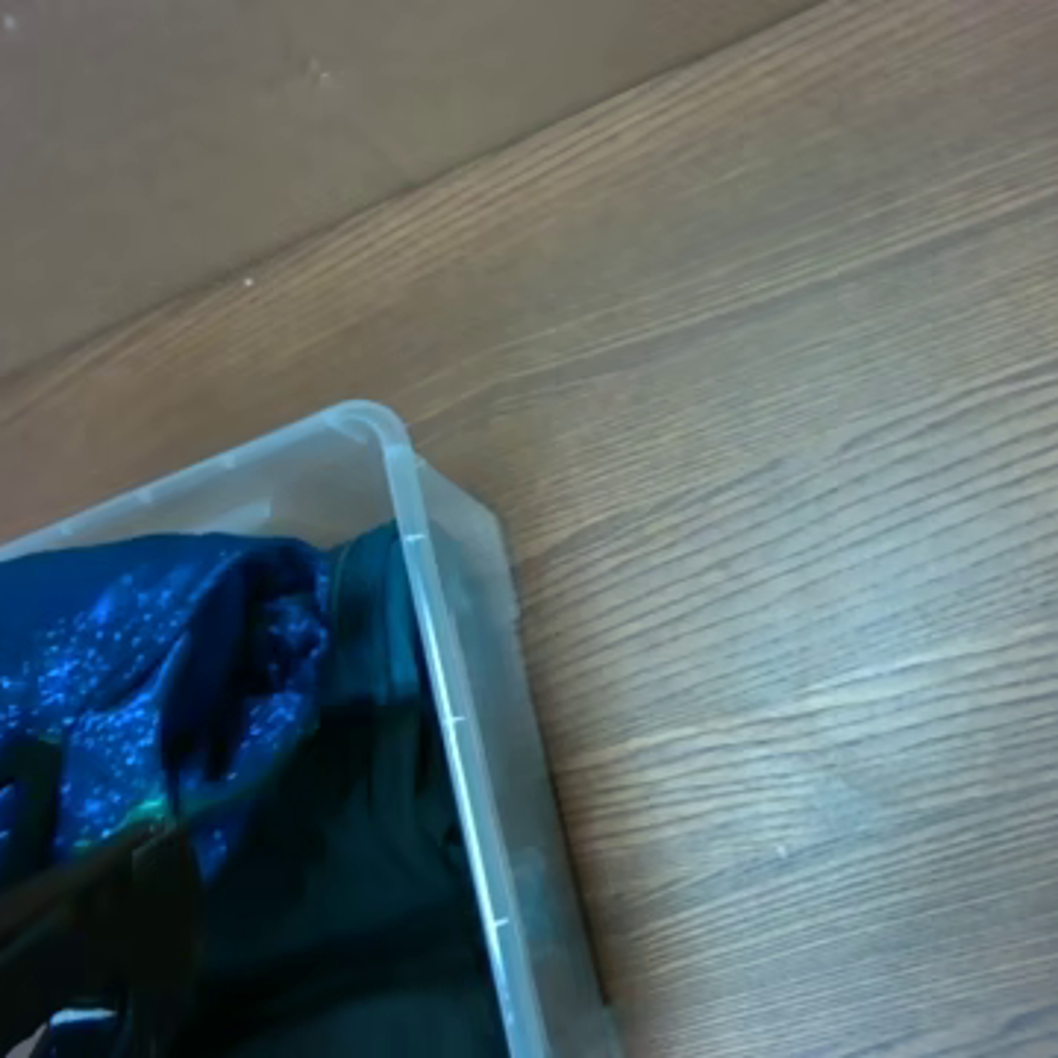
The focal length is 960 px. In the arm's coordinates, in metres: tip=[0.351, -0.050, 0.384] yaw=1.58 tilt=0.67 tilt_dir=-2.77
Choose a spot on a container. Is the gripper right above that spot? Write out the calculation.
Container: at (333, 474)
Spot straight below the gripper: (867, 746)
Offset right in the picture ≈ -0.244 m
Offset up in the picture ≈ 0.130 m
Picture right, in the arm's axes = (cos(yaw), sin(yaw)) = (cos(1.58), sin(1.58)) = (-0.009, 1.000)
Picture up, in the arm's axes = (-sin(yaw), cos(yaw)) = (-1.000, -0.009)
Move = offset right × picture right + offset up × picture up = -0.244 × (-0.009, 1.000) + 0.130 × (-1.000, -0.009) = (-0.128, -0.245) m
New position = tip + move = (0.351, -0.050) + (-0.128, -0.245) = (0.223, -0.295) m
Distance to move = √((-0.128)² + (-0.245)²) = 0.276 m
Lined up (within 0.02 m)? 0.276 ≥ 0.02, so no
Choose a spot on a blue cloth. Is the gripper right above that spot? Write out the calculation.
Blue cloth: at (130, 650)
Spot straight below the gripper: (867, 746)
Offset right in the picture ≈ -0.257 m
Offset up in the picture ≈ 0.038 m
Picture right, in the arm's axes = (cos(yaw), sin(yaw)) = (cos(1.58), sin(1.58)) = (-0.009, 1.000)
Picture up, in the arm's axes = (-sin(yaw), cos(yaw)) = (-1.000, -0.009)
Move = offset right × picture right + offset up × picture up = -0.257 × (-0.009, 1.000) + 0.038 × (-1.000, -0.009) = (-0.036, -0.257) m
New position = tip + move = (0.351, -0.050) + (-0.036, -0.257) = (0.315, -0.307) m
Distance to move = √((-0.036)² + (-0.257)²) = 0.260 m
Lined up (within 0.02 m)? 0.260 ≥ 0.02, so no
